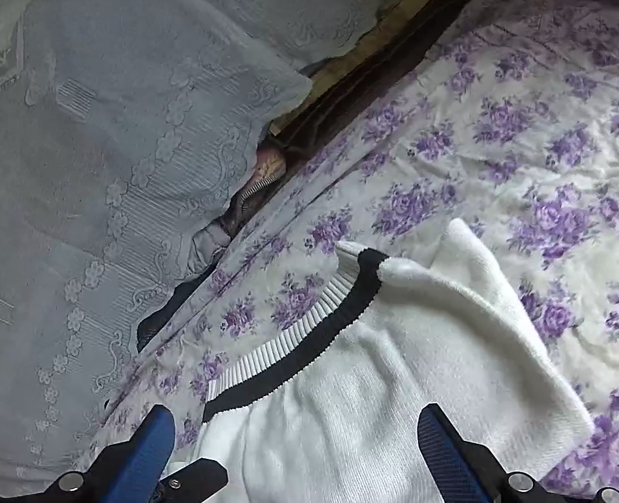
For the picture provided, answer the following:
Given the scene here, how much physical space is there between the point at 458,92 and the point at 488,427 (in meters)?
0.36

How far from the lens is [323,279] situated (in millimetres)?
394

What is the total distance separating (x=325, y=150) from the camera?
523 millimetres

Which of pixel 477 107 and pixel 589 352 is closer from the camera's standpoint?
pixel 589 352

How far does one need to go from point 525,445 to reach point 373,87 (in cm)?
55.3

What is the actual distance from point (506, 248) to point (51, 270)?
2.315 ft

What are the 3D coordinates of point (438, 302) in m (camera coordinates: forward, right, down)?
(0.233, 0.089, 0.033)

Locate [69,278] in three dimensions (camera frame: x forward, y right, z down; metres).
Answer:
(0.569, -0.452, 0.033)

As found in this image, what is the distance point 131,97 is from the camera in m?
0.48

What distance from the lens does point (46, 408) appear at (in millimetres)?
611

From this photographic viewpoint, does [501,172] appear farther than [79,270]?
No

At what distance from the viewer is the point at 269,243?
1.533ft

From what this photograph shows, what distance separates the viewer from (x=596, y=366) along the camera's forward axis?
0.468ft

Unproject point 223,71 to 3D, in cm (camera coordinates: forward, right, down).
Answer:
(49.1, -12.6, -28.2)

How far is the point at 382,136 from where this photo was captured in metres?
0.40

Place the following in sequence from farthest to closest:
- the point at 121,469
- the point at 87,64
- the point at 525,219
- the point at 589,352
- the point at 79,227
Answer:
the point at 79,227
the point at 87,64
the point at 525,219
the point at 589,352
the point at 121,469

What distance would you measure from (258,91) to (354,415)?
46.9 cm

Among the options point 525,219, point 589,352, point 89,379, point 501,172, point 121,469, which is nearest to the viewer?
point 121,469

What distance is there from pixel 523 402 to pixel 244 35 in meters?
0.55

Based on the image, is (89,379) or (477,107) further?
(89,379)

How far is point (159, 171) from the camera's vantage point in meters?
0.54

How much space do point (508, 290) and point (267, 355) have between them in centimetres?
23.4

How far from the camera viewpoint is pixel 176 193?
560mm
